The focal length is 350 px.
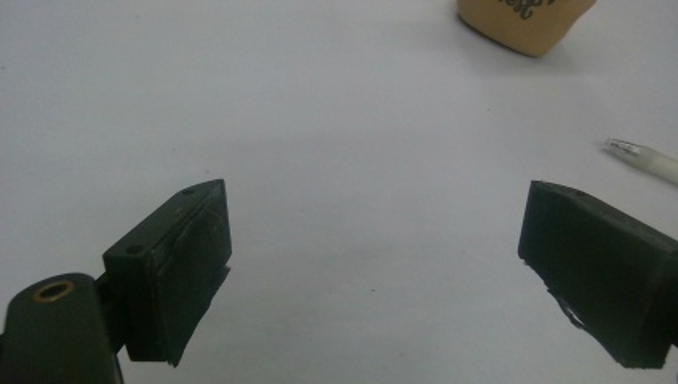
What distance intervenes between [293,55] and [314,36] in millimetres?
25

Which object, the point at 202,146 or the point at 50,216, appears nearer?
the point at 50,216

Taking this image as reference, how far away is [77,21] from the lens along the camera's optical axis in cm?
20.1

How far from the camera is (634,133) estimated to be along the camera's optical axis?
0.216 m

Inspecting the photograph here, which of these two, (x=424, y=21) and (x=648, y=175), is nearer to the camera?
(x=648, y=175)

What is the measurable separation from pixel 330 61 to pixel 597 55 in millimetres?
208

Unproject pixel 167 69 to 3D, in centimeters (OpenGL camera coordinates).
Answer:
(-9.4, 6.7, -18.9)

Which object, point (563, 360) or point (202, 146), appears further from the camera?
point (202, 146)

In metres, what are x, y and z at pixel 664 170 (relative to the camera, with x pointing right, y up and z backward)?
(0.178, 0.012, -0.189)

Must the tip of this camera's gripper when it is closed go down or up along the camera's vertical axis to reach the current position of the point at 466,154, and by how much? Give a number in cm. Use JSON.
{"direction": "up", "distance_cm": 2.2}

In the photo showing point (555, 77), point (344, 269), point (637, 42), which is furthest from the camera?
point (637, 42)

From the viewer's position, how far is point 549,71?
0.789 ft

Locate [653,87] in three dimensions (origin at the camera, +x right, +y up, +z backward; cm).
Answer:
(22.5, 7.5, -24.8)

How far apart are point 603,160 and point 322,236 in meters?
0.171

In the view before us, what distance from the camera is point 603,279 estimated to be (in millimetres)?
72

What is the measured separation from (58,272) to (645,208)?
270 mm

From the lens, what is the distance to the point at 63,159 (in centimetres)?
15.0

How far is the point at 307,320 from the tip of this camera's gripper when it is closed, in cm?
5.2

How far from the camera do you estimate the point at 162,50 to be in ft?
0.646

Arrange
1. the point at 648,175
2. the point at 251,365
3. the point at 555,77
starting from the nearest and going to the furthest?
the point at 251,365, the point at 648,175, the point at 555,77

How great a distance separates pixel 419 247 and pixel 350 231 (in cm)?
3.1

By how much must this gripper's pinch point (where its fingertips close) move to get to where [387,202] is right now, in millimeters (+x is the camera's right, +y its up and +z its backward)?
(13, -3, -49)

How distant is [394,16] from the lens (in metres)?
0.250

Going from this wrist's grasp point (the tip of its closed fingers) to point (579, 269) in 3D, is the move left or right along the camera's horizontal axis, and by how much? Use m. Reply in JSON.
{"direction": "right", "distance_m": 0.044}

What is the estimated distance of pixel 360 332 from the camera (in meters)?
0.127

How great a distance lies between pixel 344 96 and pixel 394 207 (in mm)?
74

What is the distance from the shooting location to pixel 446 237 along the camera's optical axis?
155mm
